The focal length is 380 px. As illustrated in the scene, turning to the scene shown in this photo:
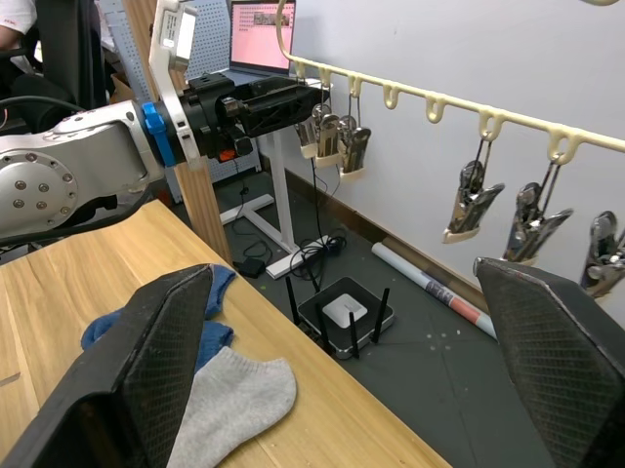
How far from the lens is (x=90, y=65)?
3.407 ft

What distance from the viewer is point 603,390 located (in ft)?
0.20

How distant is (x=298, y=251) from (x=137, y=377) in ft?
4.23

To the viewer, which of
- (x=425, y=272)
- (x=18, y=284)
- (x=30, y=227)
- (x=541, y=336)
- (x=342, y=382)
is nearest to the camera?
(x=541, y=336)

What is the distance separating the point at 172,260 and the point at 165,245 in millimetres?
45

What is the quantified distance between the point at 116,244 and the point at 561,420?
0.65 metres

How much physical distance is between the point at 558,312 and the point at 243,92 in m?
0.27

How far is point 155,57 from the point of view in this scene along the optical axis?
261mm

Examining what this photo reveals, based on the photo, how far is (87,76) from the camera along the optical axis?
3.431 ft

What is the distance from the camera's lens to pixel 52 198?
22.8cm

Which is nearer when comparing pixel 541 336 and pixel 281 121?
pixel 541 336

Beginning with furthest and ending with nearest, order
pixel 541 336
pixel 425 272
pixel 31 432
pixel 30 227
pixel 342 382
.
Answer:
pixel 425 272 → pixel 342 382 → pixel 30 227 → pixel 541 336 → pixel 31 432

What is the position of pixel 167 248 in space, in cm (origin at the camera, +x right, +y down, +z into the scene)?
(-22.2, 2.6, 58.5)

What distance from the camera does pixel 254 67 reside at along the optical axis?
1251 mm

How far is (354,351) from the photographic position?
1.06m

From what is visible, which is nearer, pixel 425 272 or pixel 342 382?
pixel 342 382

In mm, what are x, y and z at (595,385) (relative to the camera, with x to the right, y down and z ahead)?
(47, 26, 62)

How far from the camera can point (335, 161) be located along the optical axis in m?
0.34

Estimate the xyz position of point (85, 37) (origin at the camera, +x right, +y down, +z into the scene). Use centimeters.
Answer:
(-60.3, -51.7, 100.0)

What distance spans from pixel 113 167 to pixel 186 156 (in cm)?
4.8

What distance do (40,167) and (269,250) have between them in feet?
3.91

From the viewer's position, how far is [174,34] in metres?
0.26

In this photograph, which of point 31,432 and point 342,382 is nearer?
point 31,432
